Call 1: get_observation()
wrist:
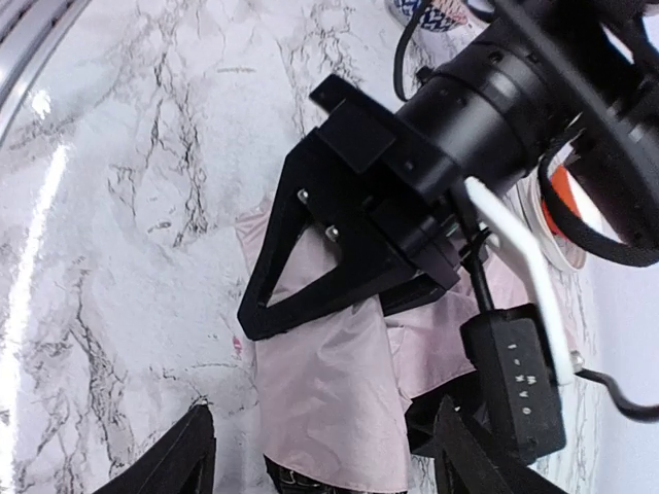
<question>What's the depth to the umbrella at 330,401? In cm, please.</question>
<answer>12.3</answer>
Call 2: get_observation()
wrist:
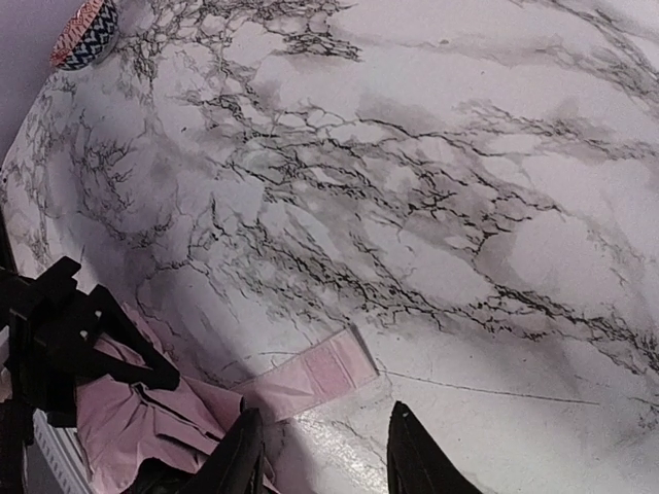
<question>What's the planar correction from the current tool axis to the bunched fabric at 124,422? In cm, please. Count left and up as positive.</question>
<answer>[10.4, -6.1]</answer>
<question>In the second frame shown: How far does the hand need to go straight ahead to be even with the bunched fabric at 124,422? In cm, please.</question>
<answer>3.3</answer>
